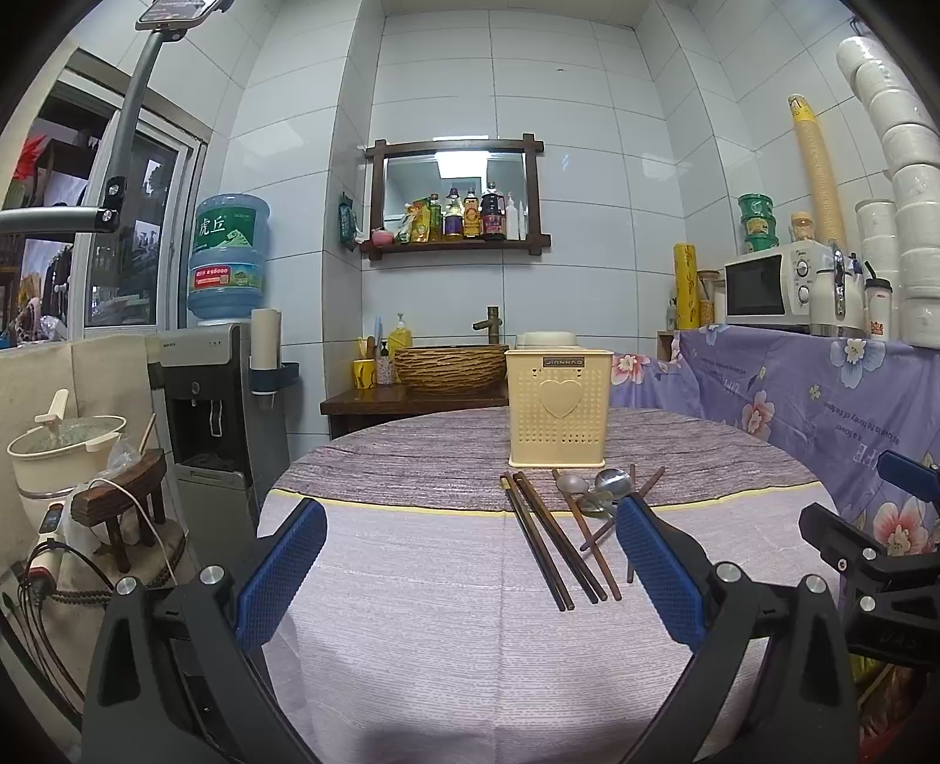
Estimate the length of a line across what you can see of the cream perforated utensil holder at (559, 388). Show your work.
True size ≈ 13.0 cm
Edge pixels: (509, 407), (607, 407)
Apparent size = 607 − 509 = 98 px
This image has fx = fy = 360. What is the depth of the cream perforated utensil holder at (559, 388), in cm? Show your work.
Depth = focal length × true size ÷ apparent size = 360 × 13.0 ÷ 98 = 47.8 cm
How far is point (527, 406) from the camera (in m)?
0.464
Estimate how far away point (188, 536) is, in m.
0.865
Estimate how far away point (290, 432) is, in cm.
111.0
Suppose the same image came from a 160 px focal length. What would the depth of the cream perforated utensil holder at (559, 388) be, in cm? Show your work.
Depth = focal length × true size ÷ apparent size = 160 × 13.0 ÷ 98 = 21.2 cm
